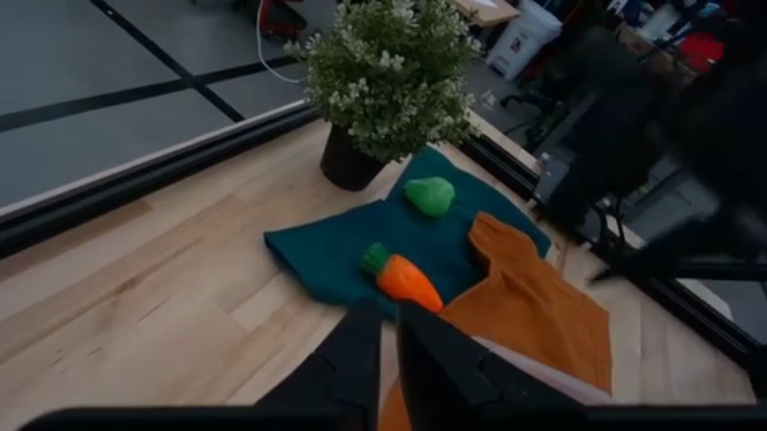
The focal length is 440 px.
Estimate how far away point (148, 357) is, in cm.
29.8
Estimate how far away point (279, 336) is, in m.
0.354
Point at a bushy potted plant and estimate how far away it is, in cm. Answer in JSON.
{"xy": [387, 76], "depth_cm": 39.0}
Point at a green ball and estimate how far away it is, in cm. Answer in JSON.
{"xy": [429, 195], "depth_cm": 52.4}
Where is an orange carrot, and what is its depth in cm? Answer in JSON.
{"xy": [403, 280], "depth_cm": 40.7}
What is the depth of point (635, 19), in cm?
228.4
